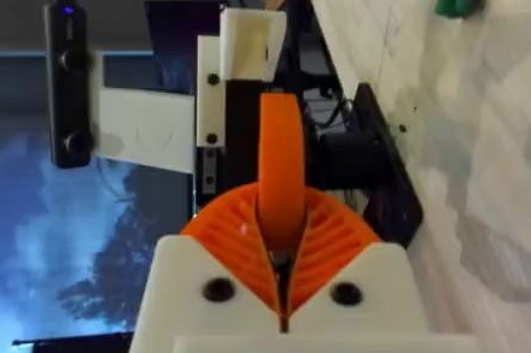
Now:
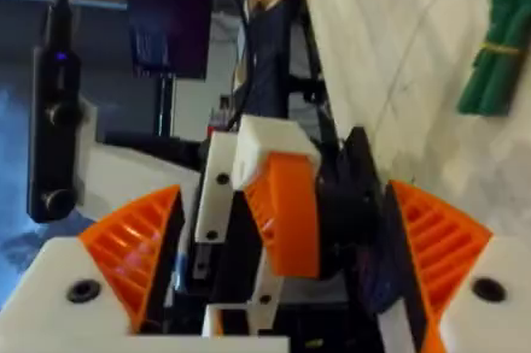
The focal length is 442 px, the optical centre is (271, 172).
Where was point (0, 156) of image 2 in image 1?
[49, 201]
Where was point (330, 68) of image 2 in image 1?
[333, 43]
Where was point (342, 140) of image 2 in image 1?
[350, 100]
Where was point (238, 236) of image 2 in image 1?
[239, 145]
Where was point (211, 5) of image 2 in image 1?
hidden
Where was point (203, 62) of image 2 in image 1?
hidden
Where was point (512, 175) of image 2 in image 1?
[494, 59]
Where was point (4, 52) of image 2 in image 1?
[46, 106]
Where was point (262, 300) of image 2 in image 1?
hidden
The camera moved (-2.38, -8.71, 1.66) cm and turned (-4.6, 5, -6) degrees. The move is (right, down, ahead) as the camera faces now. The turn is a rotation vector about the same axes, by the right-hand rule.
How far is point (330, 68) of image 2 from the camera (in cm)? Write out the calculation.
Same point in image 1: (333, 43)
Lens distortion: small
Corrected for the turn = (333, 43) rotated by (4.6, -5, 6) degrees = (310, 10)
Shift in y = 10 - 68 = -58 px
Pixels from centre = 10 - 172 = -162 px
Depth = (focal length × move down - pixels from centre × move ahead) / shift = (442 × (-8.71) - (-162) × 1.66) / (-58) = (-3849.82 - (-268.92)) / (-58) = -3580.9 / (-58) = 61.7 cm
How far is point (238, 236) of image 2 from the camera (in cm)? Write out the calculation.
Same point in image 1: (239, 145)
Lens distortion: small
Corrected for the turn = (239, 145) rotated by (4.6, -5, 6) degrees = (204, 103)
Shift in y = 103 - 236 = -133 px
Pixels from centre = 103 - 172 = -69 px
Depth = (focal length × move down - pixels from centre × move ahead) / shift = (442 × (-8.71) - (-69) × 1.66) / (-133) = (-3849.82 - (-114.54)) / (-133) = -3735.28 / (-133) = 28.1 cm
